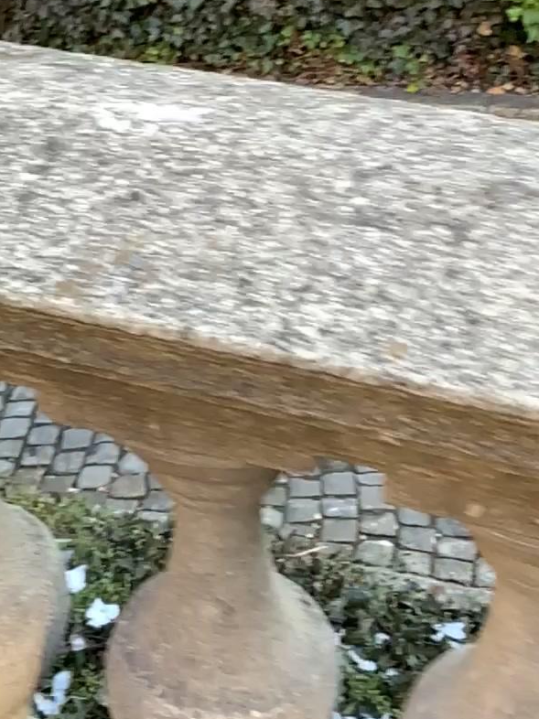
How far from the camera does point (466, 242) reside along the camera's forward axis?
35.6 inches

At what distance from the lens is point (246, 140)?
0.99 m

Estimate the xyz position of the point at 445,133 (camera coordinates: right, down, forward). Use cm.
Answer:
(12, -16, 101)

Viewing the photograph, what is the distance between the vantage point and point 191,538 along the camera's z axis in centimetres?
118

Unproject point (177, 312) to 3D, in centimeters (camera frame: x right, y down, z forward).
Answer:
(-5, -3, 86)

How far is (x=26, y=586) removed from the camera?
1.36 m

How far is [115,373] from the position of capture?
0.93 m

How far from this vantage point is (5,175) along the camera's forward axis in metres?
0.96

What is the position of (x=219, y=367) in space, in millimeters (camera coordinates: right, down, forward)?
(-30, 4, 867)

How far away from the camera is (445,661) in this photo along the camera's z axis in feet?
3.91

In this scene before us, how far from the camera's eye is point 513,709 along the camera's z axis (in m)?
1.17

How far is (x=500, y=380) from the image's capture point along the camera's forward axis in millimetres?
812
